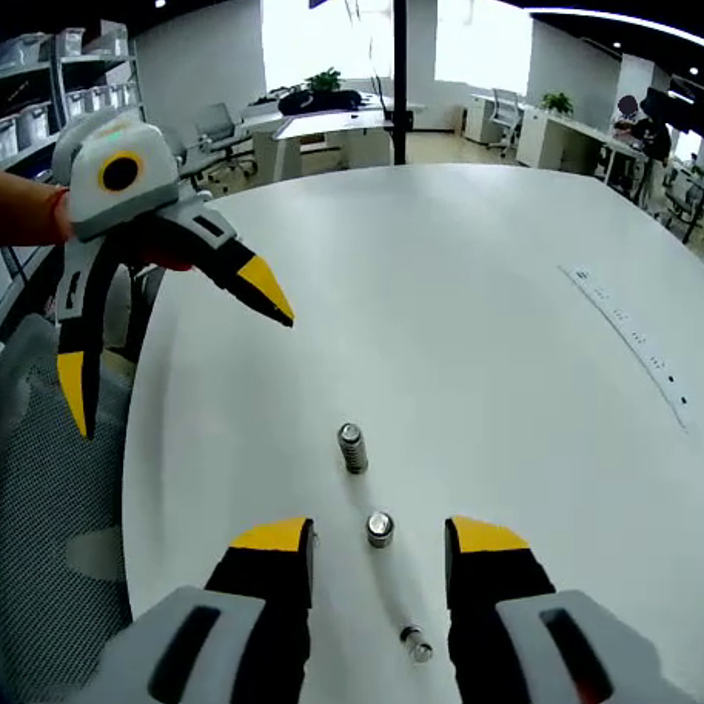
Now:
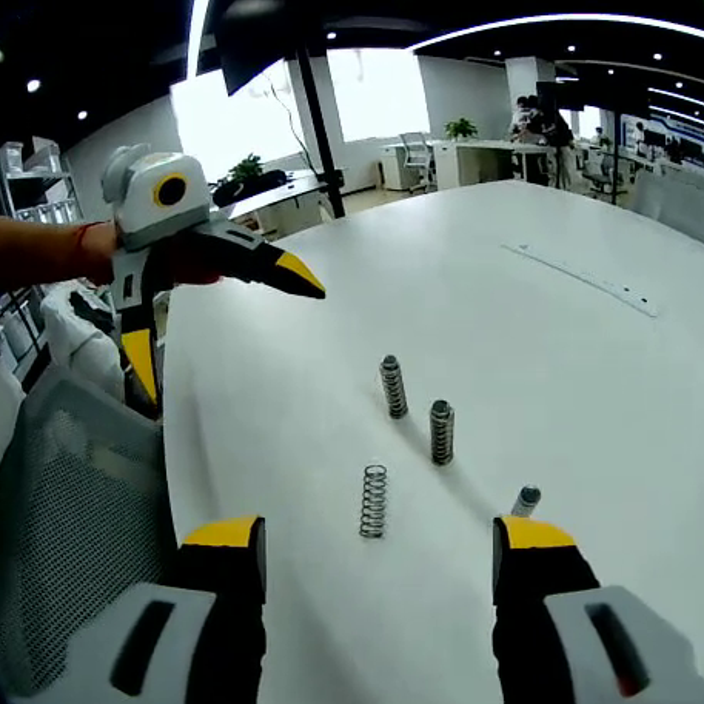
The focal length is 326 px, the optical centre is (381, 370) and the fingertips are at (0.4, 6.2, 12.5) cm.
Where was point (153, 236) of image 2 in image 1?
[105, 224]
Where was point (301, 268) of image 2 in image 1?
[268, 285]
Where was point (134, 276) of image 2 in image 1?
[81, 274]
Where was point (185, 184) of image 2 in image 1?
[138, 164]
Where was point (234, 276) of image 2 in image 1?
[203, 271]
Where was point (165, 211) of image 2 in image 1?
[115, 197]
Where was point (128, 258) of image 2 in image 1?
[80, 247]
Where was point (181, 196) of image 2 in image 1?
[132, 179]
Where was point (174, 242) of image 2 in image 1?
[133, 228]
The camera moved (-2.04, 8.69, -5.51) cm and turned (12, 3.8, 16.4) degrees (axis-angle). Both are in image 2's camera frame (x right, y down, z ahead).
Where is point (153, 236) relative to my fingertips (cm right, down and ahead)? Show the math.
Same point in image 1: (105, 224)
Lens distortion: too large to triangulate
Depth ≈ 18.5 cm
Right of the camera ≈ -17.0 cm
Down from the camera ≈ -10.0 cm
Offset = (right, down, depth) − fingertips = (-17.0, -10.0, 18.5) − (0.4, 6.2, 12.5) = (-17.4, -16.2, 6.0) cm
Would the fingertips close on that exact spot? no
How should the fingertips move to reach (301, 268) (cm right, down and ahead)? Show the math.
Same point in image 1: (268, 285)
Lens distortion: small
Corrected for the turn = (268, 285) rotated by (-12, -3.8, -16.4) degrees = (236, 391)
Shift in y = 391 − 268 = 123 px
Pixels from centre = 391 − 370 = 21 px
Depth = (focal length × move down − pixels from centre × move ahead) ÷ shift = (326 × 8.69 − 21 × (-5.51)) ÷ 123 = (2832.94 − (-115.71)) ÷ 123 = 2948.65 ÷ 123 = 24.0 cm
Right of the camera ≈ -6.2 cm
Down from the camera ≈ -7.9 cm
Offset = (right, down, depth) − fingertips = (-6.2, -7.9, 24.0) − (0.4, 6.2, 12.5) = (-6.6, -14.1, 11.5) cm
Would the fingertips close on that exact spot? no
